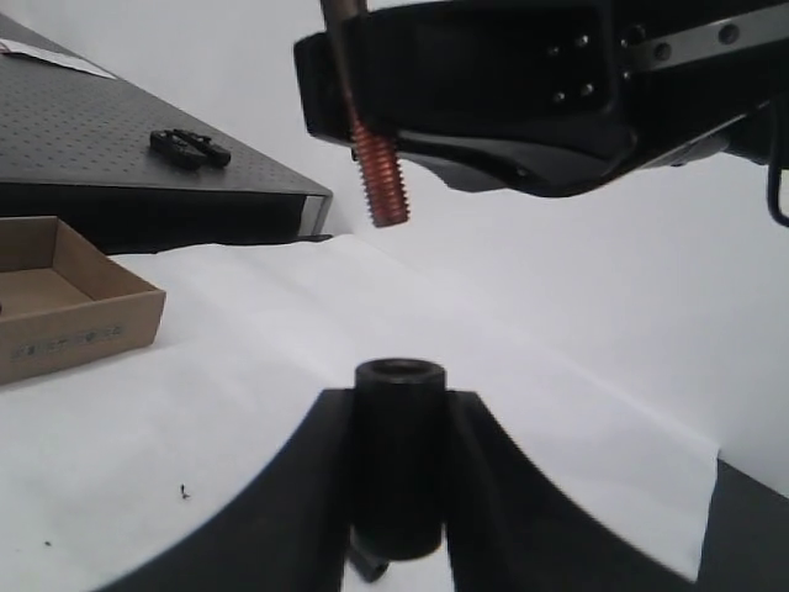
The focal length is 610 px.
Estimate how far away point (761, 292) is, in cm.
68.1
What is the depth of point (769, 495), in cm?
66.5
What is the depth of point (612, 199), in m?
0.750
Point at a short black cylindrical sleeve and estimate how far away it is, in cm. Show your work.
Pixel: (400, 475)
Opposite edges: (399, 358), (399, 560)
Apparent span = 560 - 358 = 202 px
Physical span: about 3.5 cm
Depth = focal length * physical span / apparent span = 610 * 3.5 / 202 = 10.6 cm
